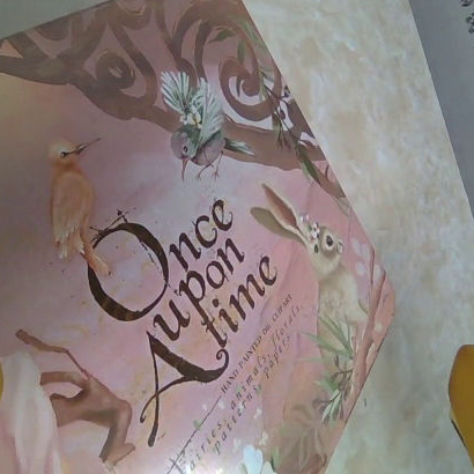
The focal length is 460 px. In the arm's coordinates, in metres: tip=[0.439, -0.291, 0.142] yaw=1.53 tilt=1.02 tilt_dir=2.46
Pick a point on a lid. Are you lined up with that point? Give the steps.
Lid: at (147, 266)
Spot straight below the gripper: (120, 359)
Gap right in the picture ≈ 0.006 m
Gap up in the picture ≈ 0.025 m
Picture right, in the arm's axes = (cos(yaw), sin(yaw)) = (cos(1.53), sin(1.53)) = (0.041, 0.999)
Picture up, in the arm's axes = (-sin(yaw), cos(yaw)) = (-0.999, 0.041)
Move = gap right × picture right + gap up × picture up = 0.006 × (0.041, 0.999) + 0.025 × (-0.999, 0.041) = (-0.025, 0.007) m
New position = tip + move = (0.439, -0.291) + (-0.025, 0.007) = (0.414, -0.284) m
Length of the move = √((-0.025)² + 0.007²) = 0.026 m
Lined up (within 0.02 m)? 0.026 ≥ 0.02, so no
